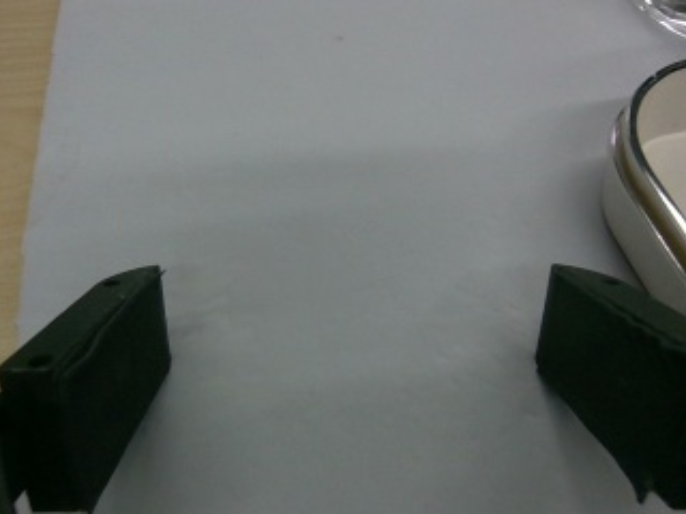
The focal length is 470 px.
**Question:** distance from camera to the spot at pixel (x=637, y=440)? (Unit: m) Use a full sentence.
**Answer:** Along the camera's viewing axis, the spot at pixel (x=637, y=440) is 0.070 m out.

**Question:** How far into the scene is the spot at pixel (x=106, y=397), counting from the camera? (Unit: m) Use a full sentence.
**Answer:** The spot at pixel (x=106, y=397) has a depth from the camera of 0.065 m.

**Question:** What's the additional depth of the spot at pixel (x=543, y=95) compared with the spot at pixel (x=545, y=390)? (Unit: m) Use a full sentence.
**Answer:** Measured from the camera, the spot at pixel (x=543, y=95) sits behind the spot at pixel (x=545, y=390) by 0.049 m.

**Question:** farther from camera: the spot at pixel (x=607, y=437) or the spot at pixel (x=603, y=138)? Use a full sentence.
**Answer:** Measured from the camera, the farther of the spot at pixel (x=607, y=437) and the spot at pixel (x=603, y=138) is the spot at pixel (x=603, y=138).

